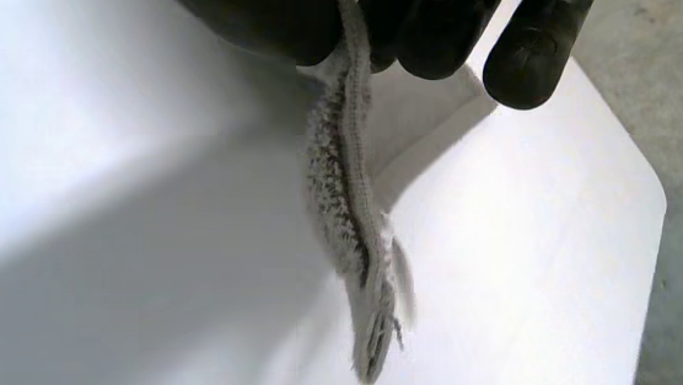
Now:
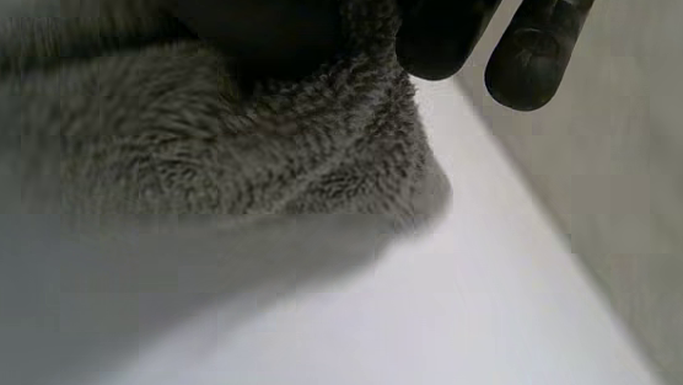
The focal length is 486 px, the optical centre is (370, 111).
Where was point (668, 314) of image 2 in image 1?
[645, 93]
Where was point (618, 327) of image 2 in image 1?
[600, 106]
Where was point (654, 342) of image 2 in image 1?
[632, 118]
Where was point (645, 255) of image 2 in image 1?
[626, 45]
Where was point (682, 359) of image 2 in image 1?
[655, 129]
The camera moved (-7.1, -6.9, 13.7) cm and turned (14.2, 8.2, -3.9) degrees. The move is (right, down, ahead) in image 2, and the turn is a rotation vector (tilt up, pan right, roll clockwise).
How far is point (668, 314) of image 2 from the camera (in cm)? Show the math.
Match in image 1: (645, 93)
Lens distortion: small
With the camera's turn undone = (645, 93) rotated by (-14.2, -8.2, 3.9) degrees = (561, 228)
Shift in x = 561 − 668 = -107 px
Pixels from centre = 561 − 370 = 191 px
Depth = (focal length × move right − pixels from centre × move ahead) ÷ shift = (486 × (-7.1) − 191 × 13.7) ÷ (-107) = (-3450.6 − 2616.7) ÷ (-107) = -6067.3 ÷ (-107) = 56.7 cm
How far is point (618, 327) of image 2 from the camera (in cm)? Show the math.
Match in image 1: (600, 106)
Lens distortion: small
With the camera's turn undone = (600, 106) rotated by (-14.2, -8.2, 3.9) degrees = (521, 239)
Shift in x = 521 − 618 = -97 px
Pixels from centre = 521 − 370 = 151 px
Depth = (focal length × move right − pixels from centre × move ahead) ÷ shift = (486 × (-7.1) − 151 × 13.7) ÷ (-97) = (-3450.6 − 2068.7) ÷ (-97) = -5519.3 ÷ (-97) = 56.9 cm
